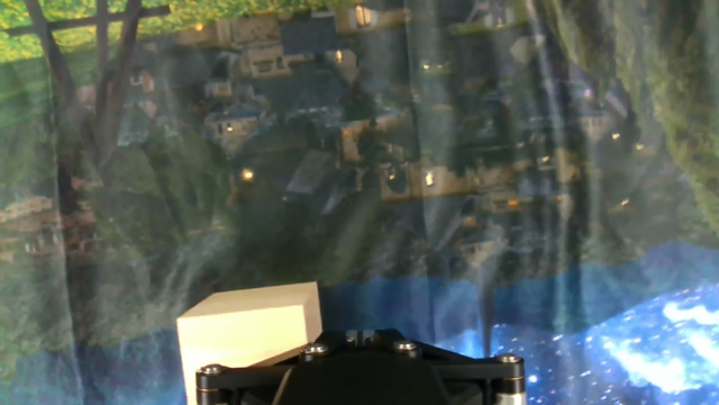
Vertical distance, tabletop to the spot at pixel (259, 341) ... 5.7 cm.
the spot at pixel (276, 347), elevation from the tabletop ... 5.7 cm.
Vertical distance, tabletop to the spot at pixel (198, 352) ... 5.8 cm.
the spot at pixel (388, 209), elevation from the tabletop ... 0.0 cm.
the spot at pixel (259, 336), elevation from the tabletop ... 5.7 cm.
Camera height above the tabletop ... 29.4 cm.
